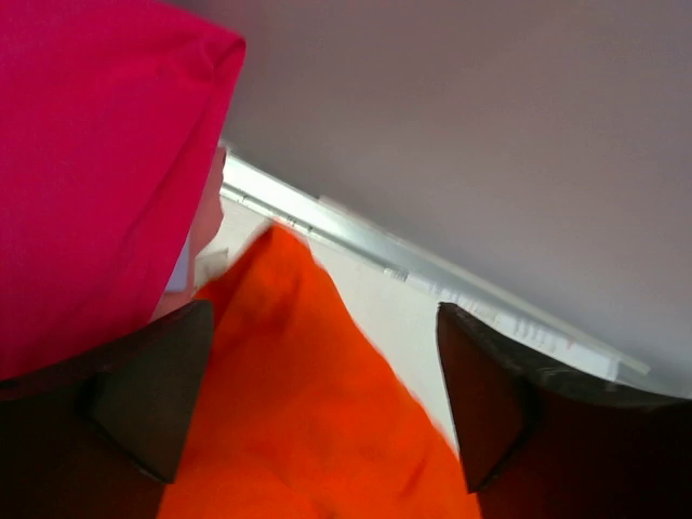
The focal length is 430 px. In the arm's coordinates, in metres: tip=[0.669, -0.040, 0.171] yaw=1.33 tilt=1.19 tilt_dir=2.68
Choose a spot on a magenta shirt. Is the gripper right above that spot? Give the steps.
Magenta shirt: pixel (98, 161)
Going straight down, the gripper lands at: (229, 335)
Error right in the image: about -0.077 m
Error up in the image: about 0.048 m
Image right, in the arm's axes = (cos(yaw), sin(yaw)) = (cos(1.33), sin(1.33)) = (0.238, 0.971)
Image up, in the arm's axes = (-sin(yaw), cos(yaw)) = (-0.971, 0.238)
Move = error right * image right + error up * image up = -0.077 * (0.238, 0.971) + 0.048 * (-0.971, 0.238) = (-0.065, -0.063) m
Goal = tip + move = (0.669, -0.040) + (-0.065, -0.063) = (0.604, -0.103) m
Distance to move = sqrt((-0.065)^2 + (-0.063)^2) = 0.091 m
Lined up (within 0.02 m)? 0.091 >= 0.02, so no
